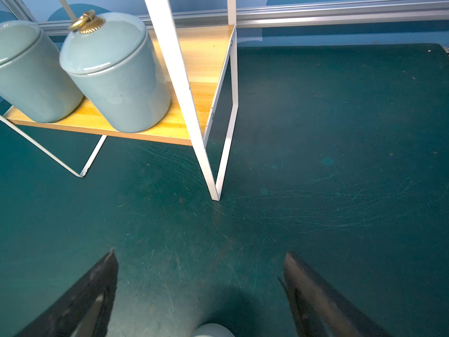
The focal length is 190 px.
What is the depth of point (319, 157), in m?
0.330
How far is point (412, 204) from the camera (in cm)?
27.4
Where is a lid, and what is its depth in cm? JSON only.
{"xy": [106, 36], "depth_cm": 15.2}
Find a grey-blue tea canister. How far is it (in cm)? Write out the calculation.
Position in the image: (10, 54)
Edges: (0, 95), (48, 37)
Size in the image = sqrt((48 - 0)**2 + (95 - 37)**2) = 75 px
Real size ~ 7.7 cm
Depth = focal length * real size / size in the image = 190 * 7.7 / 75 = 19.5 cm
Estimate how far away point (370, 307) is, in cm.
23.0
